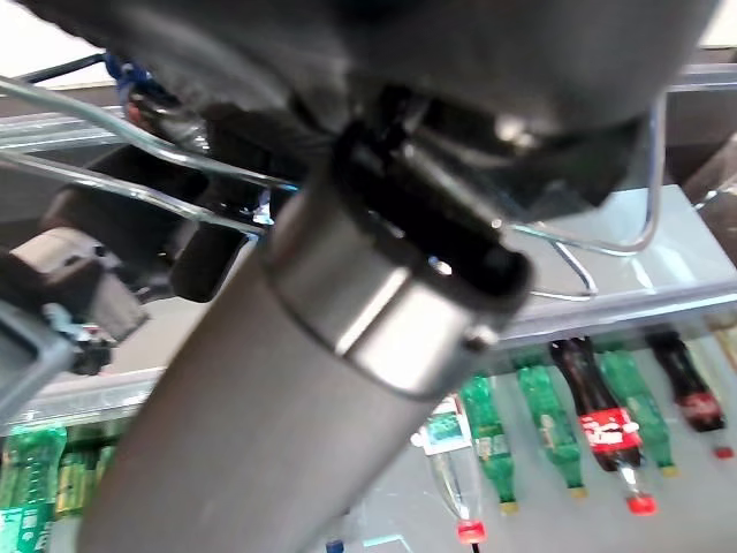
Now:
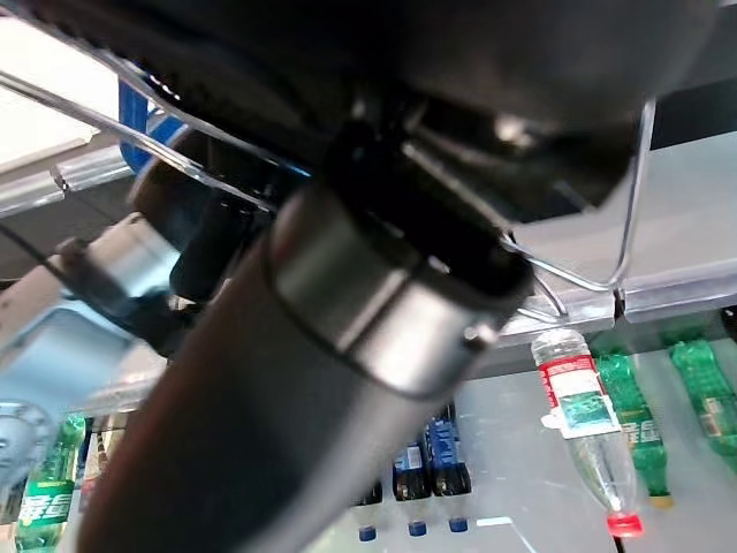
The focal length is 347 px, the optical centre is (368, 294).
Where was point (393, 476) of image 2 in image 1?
hidden
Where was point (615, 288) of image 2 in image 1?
hidden
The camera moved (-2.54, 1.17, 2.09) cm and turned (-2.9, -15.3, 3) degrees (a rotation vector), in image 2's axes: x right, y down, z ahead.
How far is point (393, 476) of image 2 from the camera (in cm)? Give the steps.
Match in image 1: hidden, so can't triangulate
Depth ≈ 62.1 cm
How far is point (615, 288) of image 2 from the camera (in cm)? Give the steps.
Match in image 1: hidden, so can't triangulate
Depth ≈ 40.2 cm
